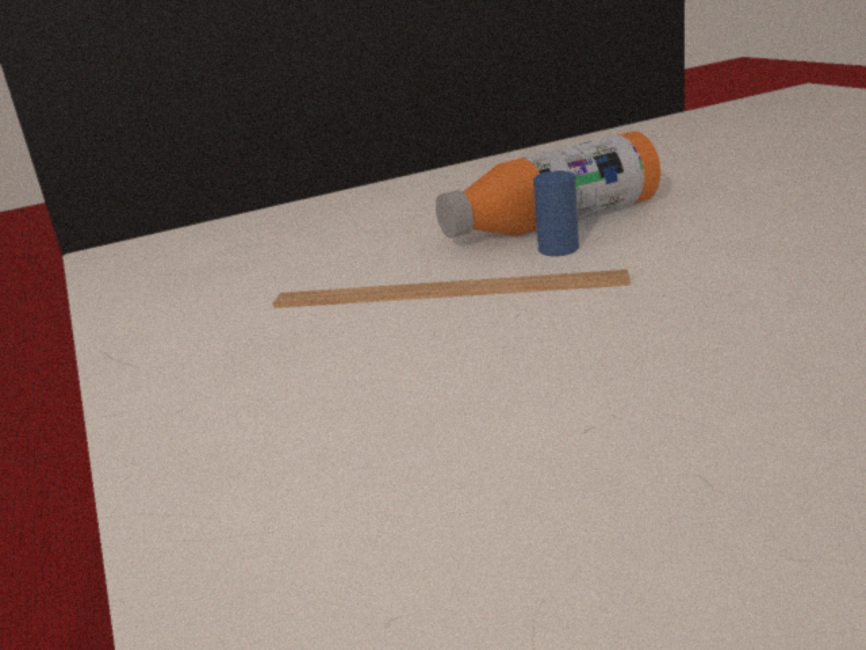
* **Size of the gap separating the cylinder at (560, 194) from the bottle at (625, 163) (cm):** 0.9
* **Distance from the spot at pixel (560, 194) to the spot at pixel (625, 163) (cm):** 8.7
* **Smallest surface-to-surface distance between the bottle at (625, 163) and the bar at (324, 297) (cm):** 5.3
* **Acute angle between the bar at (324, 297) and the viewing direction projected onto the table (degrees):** 80
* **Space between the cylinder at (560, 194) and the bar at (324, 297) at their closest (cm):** 3.9
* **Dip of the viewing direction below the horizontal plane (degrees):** 24
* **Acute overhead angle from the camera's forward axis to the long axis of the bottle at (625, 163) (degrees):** 67
